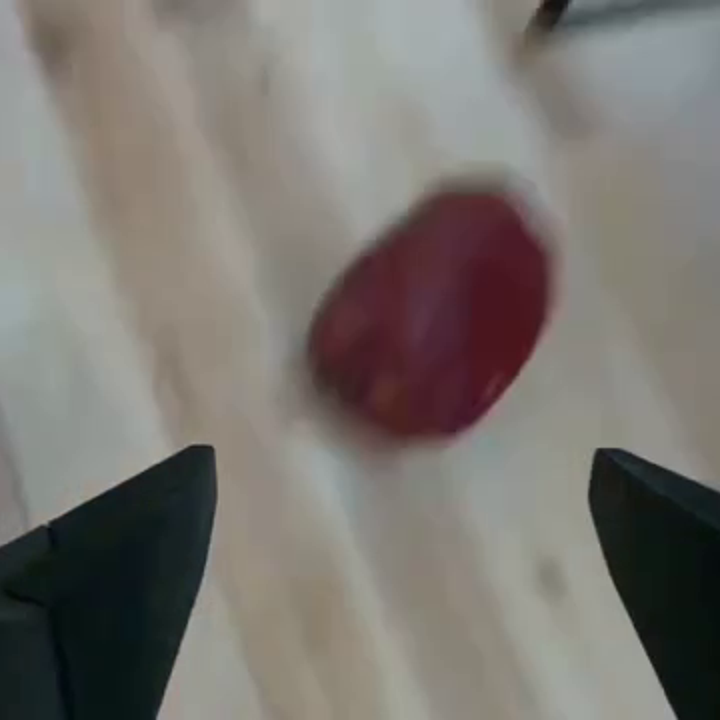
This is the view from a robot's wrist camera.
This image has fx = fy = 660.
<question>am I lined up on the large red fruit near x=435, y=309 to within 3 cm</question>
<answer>Yes.</answer>
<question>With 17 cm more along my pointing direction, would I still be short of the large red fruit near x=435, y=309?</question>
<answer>No.</answer>
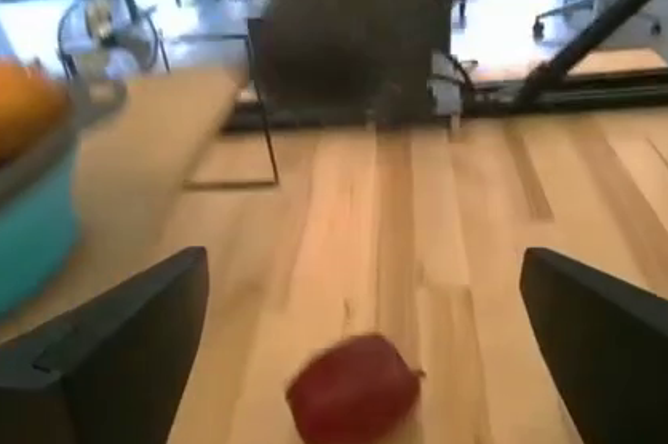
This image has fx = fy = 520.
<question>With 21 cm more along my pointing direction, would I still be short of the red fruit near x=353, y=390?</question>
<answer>No.</answer>
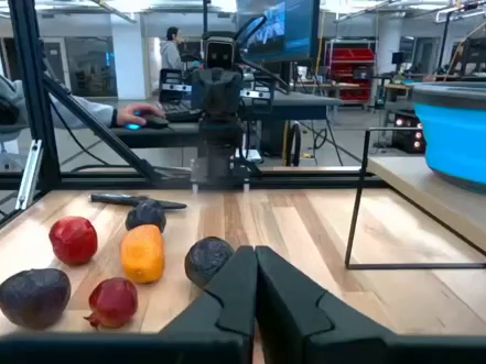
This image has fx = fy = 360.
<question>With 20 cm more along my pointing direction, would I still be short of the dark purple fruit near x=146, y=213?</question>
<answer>Yes.</answer>
